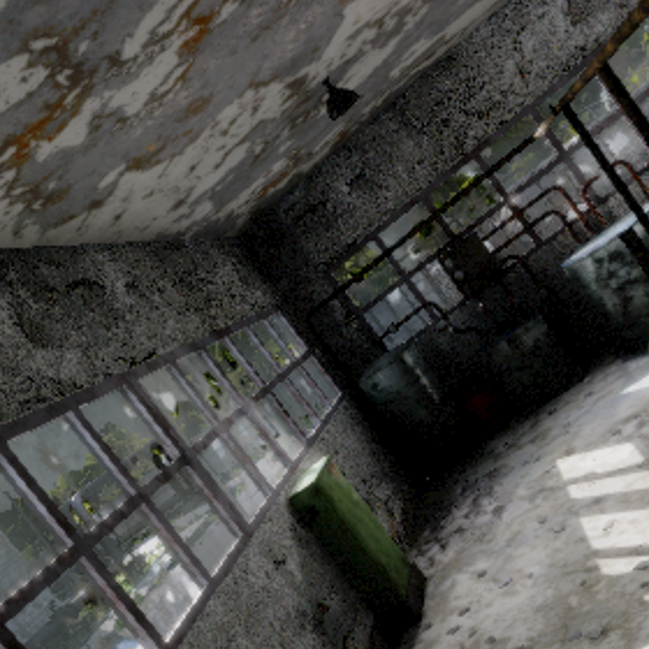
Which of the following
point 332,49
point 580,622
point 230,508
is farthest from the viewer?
point 332,49

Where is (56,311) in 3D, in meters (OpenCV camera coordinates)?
(-3.02, -0.10, 8.22)

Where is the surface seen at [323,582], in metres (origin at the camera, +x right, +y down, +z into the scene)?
(-0.03, 3.42, 9.34)

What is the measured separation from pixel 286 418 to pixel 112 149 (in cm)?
579

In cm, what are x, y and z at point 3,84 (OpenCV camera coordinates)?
(-239, -172, 567)

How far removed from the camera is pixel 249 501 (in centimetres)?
3314

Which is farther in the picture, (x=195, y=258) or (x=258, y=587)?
(x=195, y=258)

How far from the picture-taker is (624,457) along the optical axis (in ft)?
35.3

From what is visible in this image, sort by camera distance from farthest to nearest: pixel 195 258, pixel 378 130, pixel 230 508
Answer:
pixel 378 130 → pixel 195 258 → pixel 230 508

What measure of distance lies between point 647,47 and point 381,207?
3732cm

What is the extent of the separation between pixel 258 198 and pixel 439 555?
7.84 m

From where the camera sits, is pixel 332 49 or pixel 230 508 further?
pixel 332 49

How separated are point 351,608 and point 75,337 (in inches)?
198

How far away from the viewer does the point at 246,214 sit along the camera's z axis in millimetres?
15918

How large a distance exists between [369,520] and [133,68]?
6.96m

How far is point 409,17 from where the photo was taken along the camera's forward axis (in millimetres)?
12022

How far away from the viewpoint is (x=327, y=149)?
52.9 feet

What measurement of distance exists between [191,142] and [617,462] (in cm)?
730

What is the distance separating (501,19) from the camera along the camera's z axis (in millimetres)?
16147

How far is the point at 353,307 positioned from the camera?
17291 millimetres

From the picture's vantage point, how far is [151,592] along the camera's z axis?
93.0ft

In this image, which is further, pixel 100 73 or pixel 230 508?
pixel 230 508

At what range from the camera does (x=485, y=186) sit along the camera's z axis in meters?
50.6
